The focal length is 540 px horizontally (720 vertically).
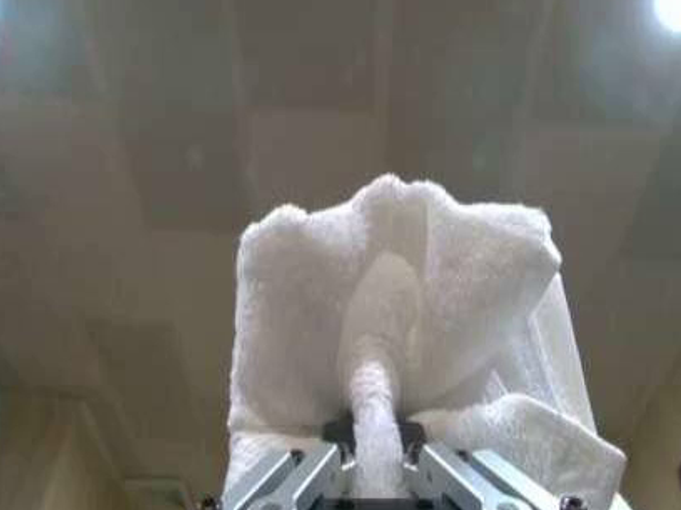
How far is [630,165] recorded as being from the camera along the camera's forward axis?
1.10 metres

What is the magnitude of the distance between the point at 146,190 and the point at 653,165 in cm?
107.6

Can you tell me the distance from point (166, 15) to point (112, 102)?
0.659ft

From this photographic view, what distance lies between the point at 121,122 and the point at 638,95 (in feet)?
3.32

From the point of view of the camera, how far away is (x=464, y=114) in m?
1.04

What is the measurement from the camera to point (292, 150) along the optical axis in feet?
3.67

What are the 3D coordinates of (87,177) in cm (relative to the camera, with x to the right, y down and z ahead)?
(-55.4, -12.8, 118.5)

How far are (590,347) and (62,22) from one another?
1.34 m

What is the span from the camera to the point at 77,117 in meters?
1.10

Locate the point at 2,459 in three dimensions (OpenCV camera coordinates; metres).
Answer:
(-1.013, 0.459, 1.611)

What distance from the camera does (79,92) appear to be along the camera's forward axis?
1066 millimetres

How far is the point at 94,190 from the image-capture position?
3.950 ft

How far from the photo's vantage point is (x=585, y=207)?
3.816 feet

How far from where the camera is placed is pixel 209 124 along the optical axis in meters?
1.09

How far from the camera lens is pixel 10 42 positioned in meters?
1.01

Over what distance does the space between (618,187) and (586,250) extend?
14.5cm

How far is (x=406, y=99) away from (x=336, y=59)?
147 millimetres

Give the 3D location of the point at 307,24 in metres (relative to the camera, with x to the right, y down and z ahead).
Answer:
(-0.058, -0.308, 0.960)
